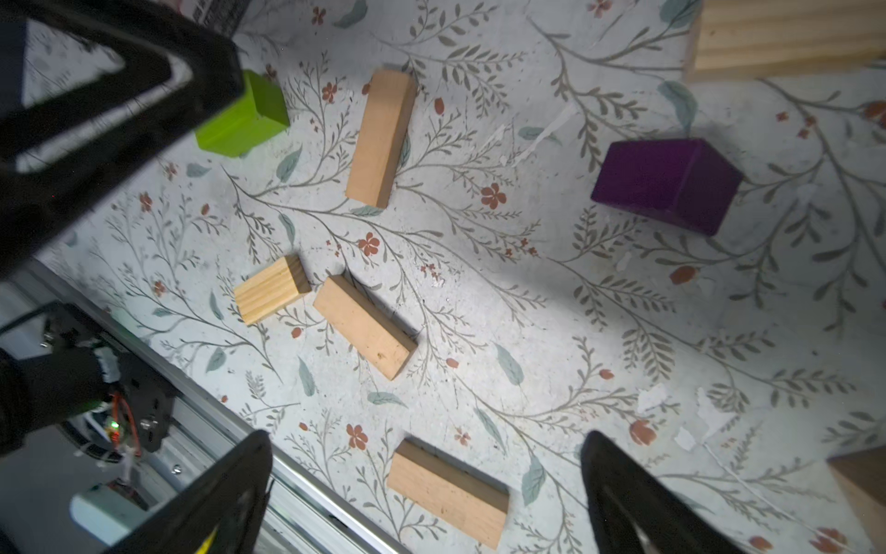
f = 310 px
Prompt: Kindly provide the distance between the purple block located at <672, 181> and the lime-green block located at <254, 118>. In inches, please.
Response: 9.5

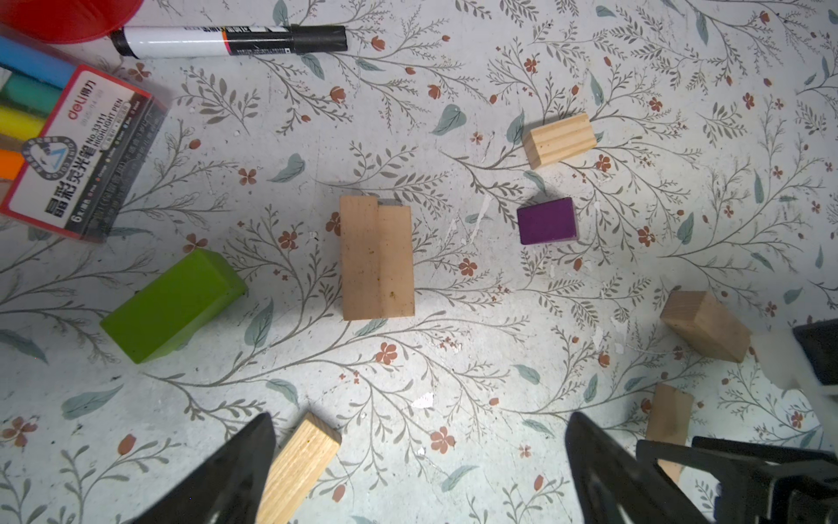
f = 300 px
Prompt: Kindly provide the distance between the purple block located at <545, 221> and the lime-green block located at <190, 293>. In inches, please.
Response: 9.7

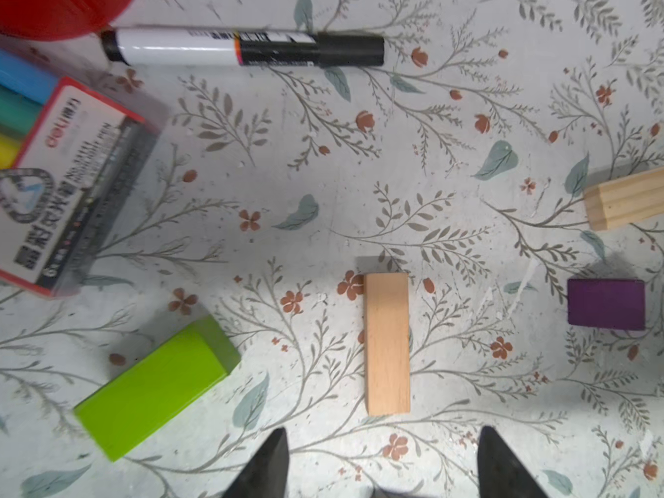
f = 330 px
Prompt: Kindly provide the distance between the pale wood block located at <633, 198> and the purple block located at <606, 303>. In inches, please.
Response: 2.7

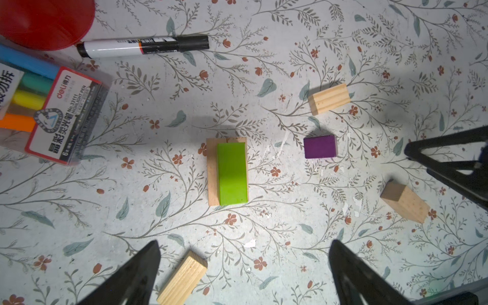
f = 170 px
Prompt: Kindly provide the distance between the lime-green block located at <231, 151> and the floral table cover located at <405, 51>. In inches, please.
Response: 14.5

